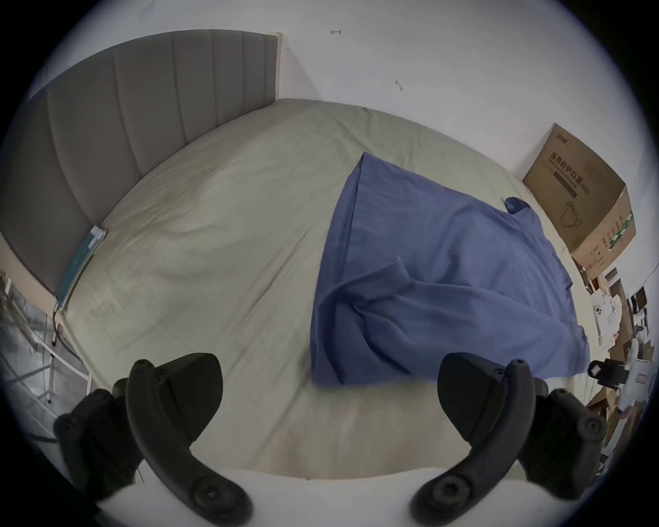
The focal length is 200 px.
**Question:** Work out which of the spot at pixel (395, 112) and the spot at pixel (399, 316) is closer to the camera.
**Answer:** spot at pixel (399, 316)

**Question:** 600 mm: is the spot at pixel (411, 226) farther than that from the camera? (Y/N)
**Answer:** N

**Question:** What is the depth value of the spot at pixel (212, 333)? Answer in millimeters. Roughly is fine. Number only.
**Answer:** 145

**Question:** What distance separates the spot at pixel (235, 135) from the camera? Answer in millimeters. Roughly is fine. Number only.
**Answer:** 391

